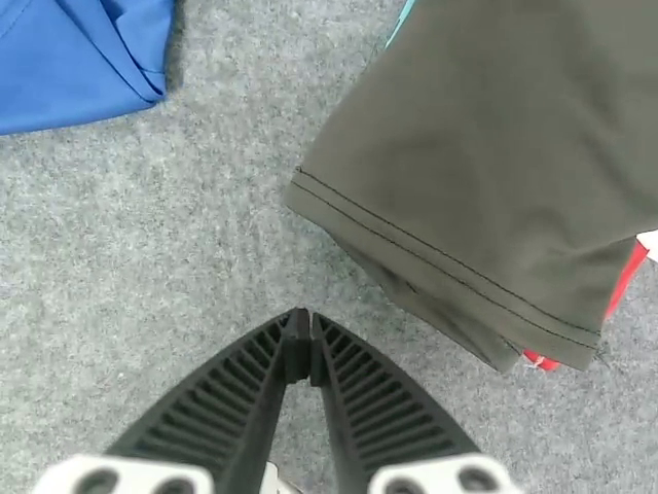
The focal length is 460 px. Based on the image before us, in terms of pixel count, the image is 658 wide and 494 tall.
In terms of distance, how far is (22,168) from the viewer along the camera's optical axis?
24.3cm

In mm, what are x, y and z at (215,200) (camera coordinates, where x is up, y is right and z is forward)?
(26, -68, 254)

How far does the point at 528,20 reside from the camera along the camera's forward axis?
211 mm

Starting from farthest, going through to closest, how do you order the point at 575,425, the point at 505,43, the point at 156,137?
the point at 575,425, the point at 156,137, the point at 505,43

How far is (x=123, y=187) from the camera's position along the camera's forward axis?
24.9 cm

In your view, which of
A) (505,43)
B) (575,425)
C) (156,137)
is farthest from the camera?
(575,425)

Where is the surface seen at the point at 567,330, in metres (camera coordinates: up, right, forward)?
(-0.037, 0.101, 0.208)

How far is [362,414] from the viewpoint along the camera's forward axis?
92 mm

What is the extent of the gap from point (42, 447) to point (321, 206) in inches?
7.86

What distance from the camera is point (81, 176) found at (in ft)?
0.81

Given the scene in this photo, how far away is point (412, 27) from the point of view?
21.7 cm

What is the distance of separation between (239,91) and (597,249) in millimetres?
196

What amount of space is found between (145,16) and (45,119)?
0.234 ft

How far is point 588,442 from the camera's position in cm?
28.5

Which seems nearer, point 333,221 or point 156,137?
point 333,221

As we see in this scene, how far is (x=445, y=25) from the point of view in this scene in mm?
215

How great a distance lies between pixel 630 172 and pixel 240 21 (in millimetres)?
206

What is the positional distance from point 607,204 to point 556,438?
0.15 metres

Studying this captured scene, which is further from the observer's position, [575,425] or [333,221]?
[575,425]

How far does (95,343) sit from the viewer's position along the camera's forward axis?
0.25 meters

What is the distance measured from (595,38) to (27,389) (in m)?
0.33

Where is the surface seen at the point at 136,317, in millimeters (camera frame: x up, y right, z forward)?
(-38, -110, 252)

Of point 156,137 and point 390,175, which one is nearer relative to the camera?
point 390,175
